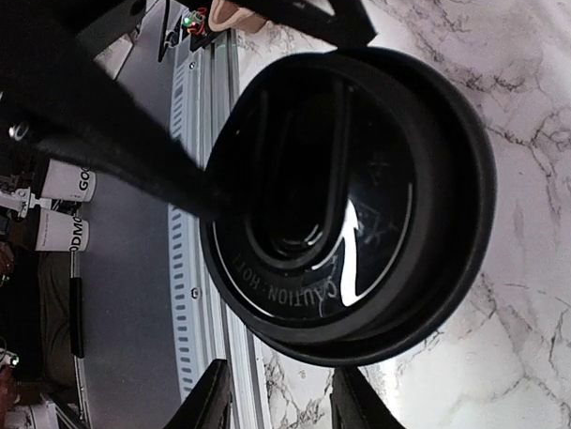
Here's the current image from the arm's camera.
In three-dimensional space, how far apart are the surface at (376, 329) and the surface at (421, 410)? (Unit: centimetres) 13.7 centimetres
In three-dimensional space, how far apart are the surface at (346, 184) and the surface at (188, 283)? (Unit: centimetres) 26.8 centimetres
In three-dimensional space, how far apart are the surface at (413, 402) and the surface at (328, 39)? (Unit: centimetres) 18.8 centimetres
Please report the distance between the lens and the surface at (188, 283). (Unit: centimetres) 30.2 centimetres
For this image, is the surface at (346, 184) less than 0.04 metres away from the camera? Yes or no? no
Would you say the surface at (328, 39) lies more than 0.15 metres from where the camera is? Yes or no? no
